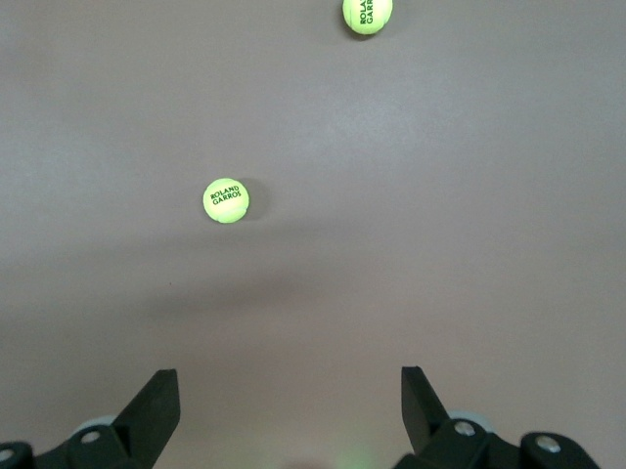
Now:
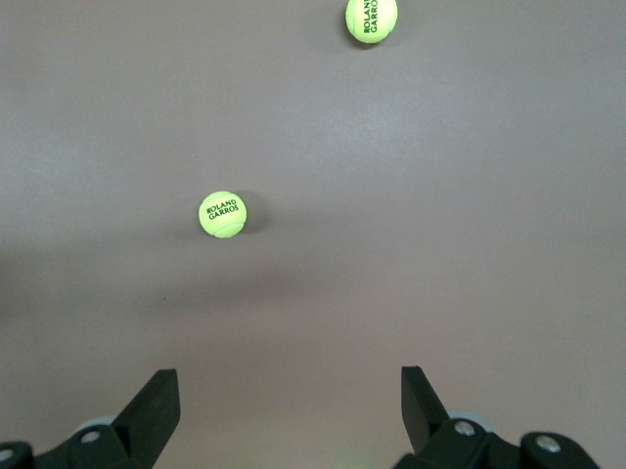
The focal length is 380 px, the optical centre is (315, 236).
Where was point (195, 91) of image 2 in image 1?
[198, 82]
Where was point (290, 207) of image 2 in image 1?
[290, 194]
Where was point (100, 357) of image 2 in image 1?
[108, 340]
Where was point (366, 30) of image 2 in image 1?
[362, 21]
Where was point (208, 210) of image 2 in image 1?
[212, 196]
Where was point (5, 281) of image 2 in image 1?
[18, 267]
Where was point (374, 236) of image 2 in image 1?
[372, 222]
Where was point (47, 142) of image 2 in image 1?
[58, 132]
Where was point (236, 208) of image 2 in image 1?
[238, 194]
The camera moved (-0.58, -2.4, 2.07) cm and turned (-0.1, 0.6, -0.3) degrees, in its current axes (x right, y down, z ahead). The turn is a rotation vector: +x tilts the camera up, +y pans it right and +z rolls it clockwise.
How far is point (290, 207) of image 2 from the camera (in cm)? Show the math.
Same point in image 1: (290, 194)
Lens distortion: small
Corrected for the turn = (290, 194) rotated by (0.1, -0.6, 0.3) degrees = (286, 193)
Disparity in y = 193 − 207 = -14 px
Pixels from centre = 193 − 236 = -43 px
Depth = (focal length × move down − pixels from centre × move ahead) ÷ disparity = (380 × (-2.4) − (-43) × 2.07) ÷ (-14) = (-912 − (-89.01)) ÷ (-14) = -822.99 ÷ (-14) = 58.8 cm
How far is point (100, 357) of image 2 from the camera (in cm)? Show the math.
Same point in image 1: (108, 340)
Lens distortion: small
Corrected for the turn = (108, 340) rotated by (0.1, -0.6, 0.3) degrees = (102, 339)
Disparity in y = 339 − 357 = -18 px
Pixels from centre = 339 − 236 = 103 px
Depth = (focal length × move down − pixels from centre × move ahead) ÷ disparity = (380 × (-2.4) − 103 × 2.07) ÷ (-18) = (-912 − 213.21) ÷ (-18) = -1125.21 ÷ (-18) = 62.5 cm
